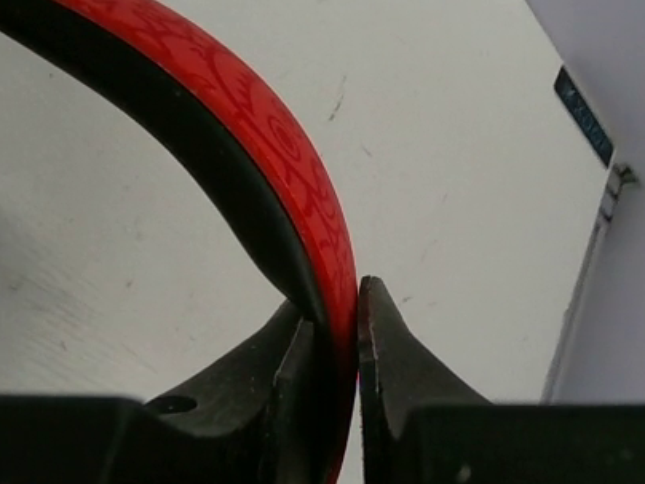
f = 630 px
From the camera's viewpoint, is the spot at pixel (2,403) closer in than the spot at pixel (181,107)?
Yes
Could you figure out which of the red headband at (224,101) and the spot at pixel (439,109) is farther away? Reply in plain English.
The spot at pixel (439,109) sits farther back.
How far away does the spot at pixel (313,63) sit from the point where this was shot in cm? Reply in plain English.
Around 36.9 cm.
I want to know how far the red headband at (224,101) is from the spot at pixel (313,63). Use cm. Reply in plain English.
28.0 cm or so.
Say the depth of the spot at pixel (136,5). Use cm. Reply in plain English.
That's 10.6 cm.
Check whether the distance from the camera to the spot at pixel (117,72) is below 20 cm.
Yes
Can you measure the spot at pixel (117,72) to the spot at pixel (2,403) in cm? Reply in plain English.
approx 7.7 cm
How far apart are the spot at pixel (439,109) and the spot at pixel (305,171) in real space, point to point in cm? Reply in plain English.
About 34.2 cm apart.
